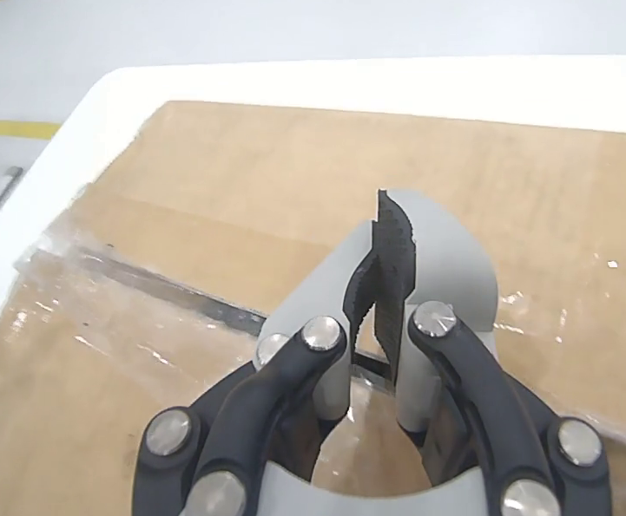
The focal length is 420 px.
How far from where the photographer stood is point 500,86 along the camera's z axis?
373mm

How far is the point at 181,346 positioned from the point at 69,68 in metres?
2.575

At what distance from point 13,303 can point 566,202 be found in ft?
0.970

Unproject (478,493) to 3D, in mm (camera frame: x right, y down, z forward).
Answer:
(24, 36, 61)

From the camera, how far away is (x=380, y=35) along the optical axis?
4.564 feet

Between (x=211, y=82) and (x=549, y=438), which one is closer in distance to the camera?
(x=549, y=438)

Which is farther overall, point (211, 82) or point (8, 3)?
point (8, 3)

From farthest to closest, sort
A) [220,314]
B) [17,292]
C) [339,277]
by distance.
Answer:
[17,292] → [220,314] → [339,277]

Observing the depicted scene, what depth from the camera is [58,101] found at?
6.920ft

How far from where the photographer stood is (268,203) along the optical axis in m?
0.213

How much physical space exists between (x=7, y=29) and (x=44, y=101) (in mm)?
1326

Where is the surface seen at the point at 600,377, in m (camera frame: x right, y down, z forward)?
(0.084, 0.036, 0.112)

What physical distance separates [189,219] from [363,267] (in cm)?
15.1

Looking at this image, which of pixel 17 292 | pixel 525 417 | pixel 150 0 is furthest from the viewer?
pixel 150 0

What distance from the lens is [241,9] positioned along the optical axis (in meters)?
1.830

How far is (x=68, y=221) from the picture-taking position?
0.280 m

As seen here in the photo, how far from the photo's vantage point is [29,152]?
1.997 metres

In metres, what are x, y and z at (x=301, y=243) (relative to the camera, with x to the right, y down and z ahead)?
(-0.005, -0.007, 0.191)

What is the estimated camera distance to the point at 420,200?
10.1 centimetres

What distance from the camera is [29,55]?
254.3 cm

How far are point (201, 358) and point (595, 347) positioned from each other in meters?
0.149

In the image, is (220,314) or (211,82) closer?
(220,314)

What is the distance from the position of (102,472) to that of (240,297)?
0.087m
